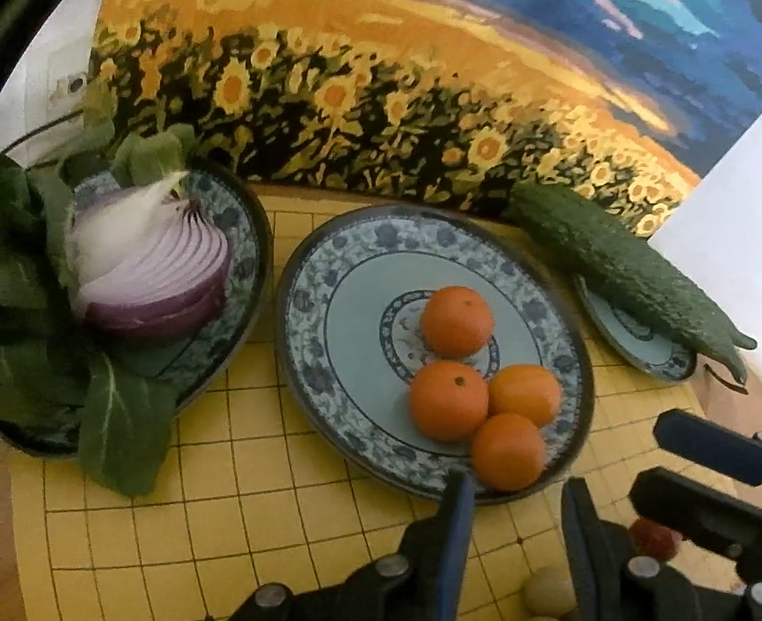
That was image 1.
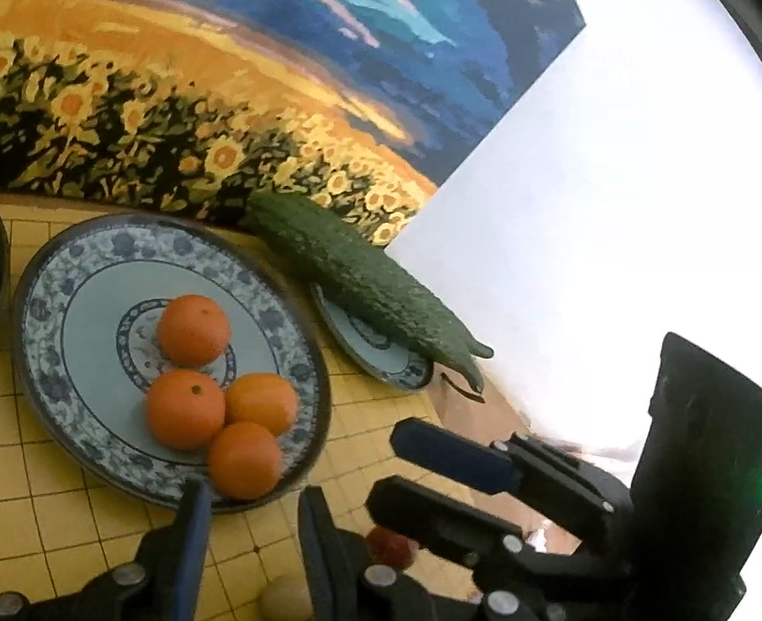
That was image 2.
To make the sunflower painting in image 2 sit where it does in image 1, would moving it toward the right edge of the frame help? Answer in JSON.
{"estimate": "yes"}
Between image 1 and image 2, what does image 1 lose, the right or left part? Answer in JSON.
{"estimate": "right"}
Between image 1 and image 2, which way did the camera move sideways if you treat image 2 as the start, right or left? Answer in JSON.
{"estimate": "left"}
